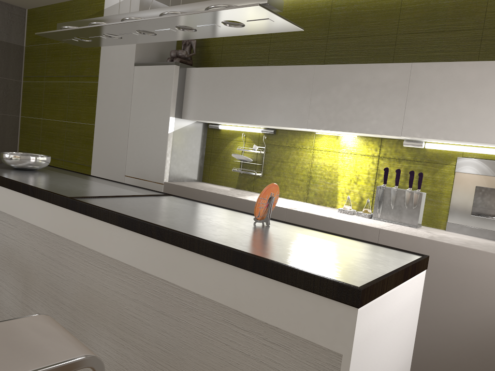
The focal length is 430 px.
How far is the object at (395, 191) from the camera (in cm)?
274.8
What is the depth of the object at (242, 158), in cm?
358.5
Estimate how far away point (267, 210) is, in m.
1.902
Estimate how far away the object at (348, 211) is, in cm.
298.4
